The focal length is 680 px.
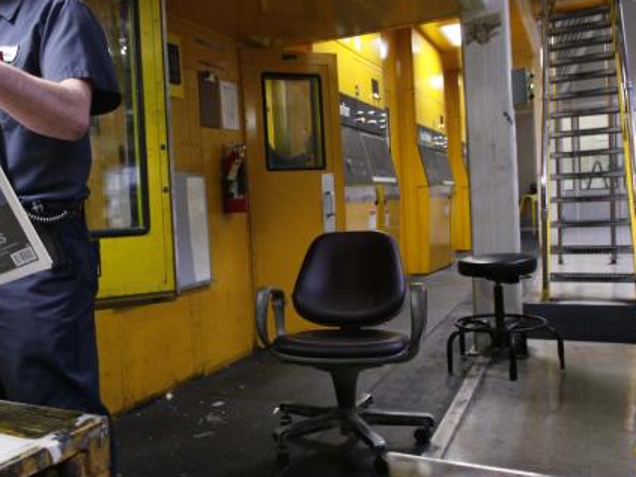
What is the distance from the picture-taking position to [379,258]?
333cm

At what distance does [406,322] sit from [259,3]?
2781 mm

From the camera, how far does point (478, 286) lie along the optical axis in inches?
198

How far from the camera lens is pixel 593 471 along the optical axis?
2.67 metres

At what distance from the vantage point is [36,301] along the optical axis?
1.32 meters

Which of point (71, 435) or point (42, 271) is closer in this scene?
point (71, 435)

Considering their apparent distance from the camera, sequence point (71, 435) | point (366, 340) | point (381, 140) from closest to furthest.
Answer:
1. point (71, 435)
2. point (366, 340)
3. point (381, 140)

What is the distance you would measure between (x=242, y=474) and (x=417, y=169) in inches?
257

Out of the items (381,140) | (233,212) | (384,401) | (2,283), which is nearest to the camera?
(2,283)

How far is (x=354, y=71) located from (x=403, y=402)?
425cm

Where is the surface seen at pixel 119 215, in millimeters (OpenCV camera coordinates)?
(-891, -103, 2945)

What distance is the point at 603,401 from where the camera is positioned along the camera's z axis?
3560 millimetres

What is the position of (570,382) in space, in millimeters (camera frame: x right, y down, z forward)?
(1247, 753, 3867)

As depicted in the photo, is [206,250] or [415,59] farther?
[415,59]

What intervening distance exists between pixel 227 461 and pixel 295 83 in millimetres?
3106

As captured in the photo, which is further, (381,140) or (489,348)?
(381,140)

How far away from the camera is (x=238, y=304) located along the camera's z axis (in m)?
4.65

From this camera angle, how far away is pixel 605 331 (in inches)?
202

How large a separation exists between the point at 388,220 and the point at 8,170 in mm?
6032

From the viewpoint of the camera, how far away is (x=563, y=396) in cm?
364

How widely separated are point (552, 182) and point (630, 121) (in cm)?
84

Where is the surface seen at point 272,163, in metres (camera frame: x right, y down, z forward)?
(-0.35, -0.53, 4.92)

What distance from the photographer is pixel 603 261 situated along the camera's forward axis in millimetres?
8425
